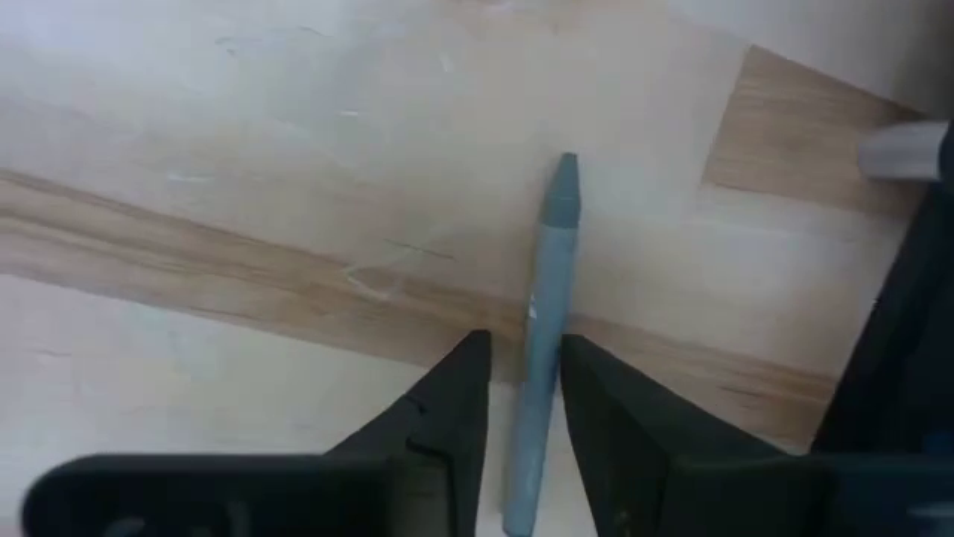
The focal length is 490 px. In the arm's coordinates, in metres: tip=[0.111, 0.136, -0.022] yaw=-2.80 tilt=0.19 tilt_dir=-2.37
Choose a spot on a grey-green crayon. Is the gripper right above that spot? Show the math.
Grey-green crayon: pixel (544, 312)
Going straight down, the gripper lands at: (526, 356)
Error right in the picture ≈ 0.002 m
Error up in the picture ≈ 0.013 m
Picture right, in the arm's axes = (cos(yaw), sin(yaw)) = (cos(-2.80), sin(-2.80)) = (-0.942, -0.335)
Picture up, in the arm's axes = (-sin(yaw), cos(yaw)) = (0.335, -0.942)
Move = error right * picture right + error up * picture up = 0.002 * (-0.942, -0.335) + 0.013 * (0.335, -0.942) = (0.002, -0.013) m
Target = tip + move = (0.111, 0.136) + (0.002, -0.013) = (0.113, 0.123) m
Length of the move = sqrt(0.002^2 + (-0.013)^2) = 0.013 m
Lined up (within 0.02 m)? 0.013 < 0.02, so yes
